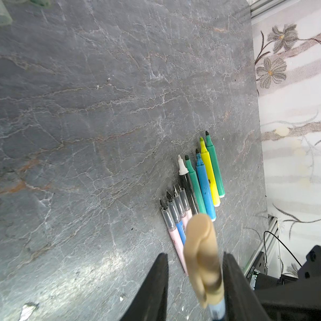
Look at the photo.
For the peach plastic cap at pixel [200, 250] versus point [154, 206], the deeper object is point [154, 206].
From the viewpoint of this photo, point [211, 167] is 29.9 cm away.
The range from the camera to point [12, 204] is 15.0 cm.
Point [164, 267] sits 8.4 cm from the camera.
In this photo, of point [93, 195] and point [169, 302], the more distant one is point [169, 302].
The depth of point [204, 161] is 29.7 cm.
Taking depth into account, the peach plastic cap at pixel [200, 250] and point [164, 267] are 2.4 cm apart.
